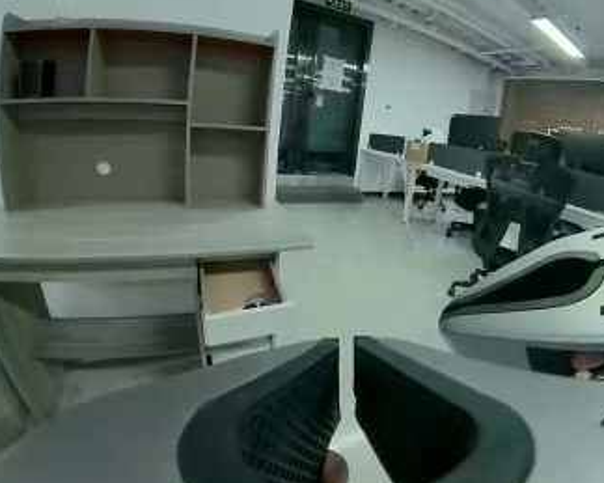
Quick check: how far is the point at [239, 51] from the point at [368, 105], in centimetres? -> 341.2 centimetres
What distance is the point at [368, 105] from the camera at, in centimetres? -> 374.2 centimetres
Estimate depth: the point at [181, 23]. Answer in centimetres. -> 75.3 centimetres
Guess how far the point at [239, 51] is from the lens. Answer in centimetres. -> 83.8 centimetres
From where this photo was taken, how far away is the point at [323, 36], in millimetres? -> 3214 millimetres
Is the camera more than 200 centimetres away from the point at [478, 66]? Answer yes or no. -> yes
